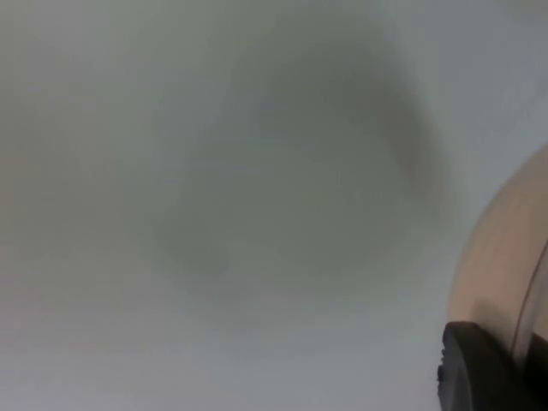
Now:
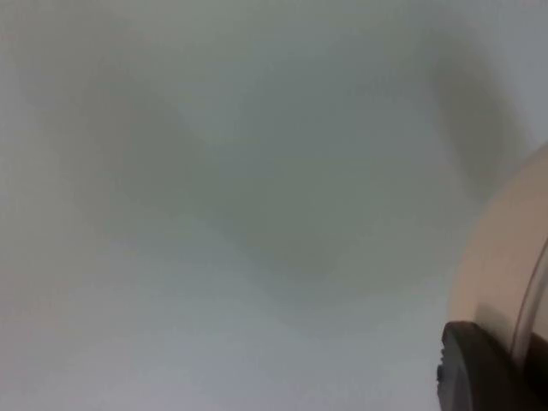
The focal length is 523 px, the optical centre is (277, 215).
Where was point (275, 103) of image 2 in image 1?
[122, 145]
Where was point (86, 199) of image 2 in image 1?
out of view
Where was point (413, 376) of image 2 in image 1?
out of view
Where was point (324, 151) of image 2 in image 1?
[180, 196]
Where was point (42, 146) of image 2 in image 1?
out of view
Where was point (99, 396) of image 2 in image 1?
out of view
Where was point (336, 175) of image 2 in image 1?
[193, 221]
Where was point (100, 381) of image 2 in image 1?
out of view
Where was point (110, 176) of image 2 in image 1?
out of view
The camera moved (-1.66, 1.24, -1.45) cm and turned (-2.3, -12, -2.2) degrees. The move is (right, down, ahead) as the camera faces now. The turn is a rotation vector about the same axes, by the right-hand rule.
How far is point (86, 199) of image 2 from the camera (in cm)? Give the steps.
Same point in image 1: out of view, so can't triangulate
Depth by eye ≈ 26.6 cm
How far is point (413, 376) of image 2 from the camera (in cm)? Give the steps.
Same point in image 1: out of view, so can't triangulate
Depth by eye ≈ 27.8 cm
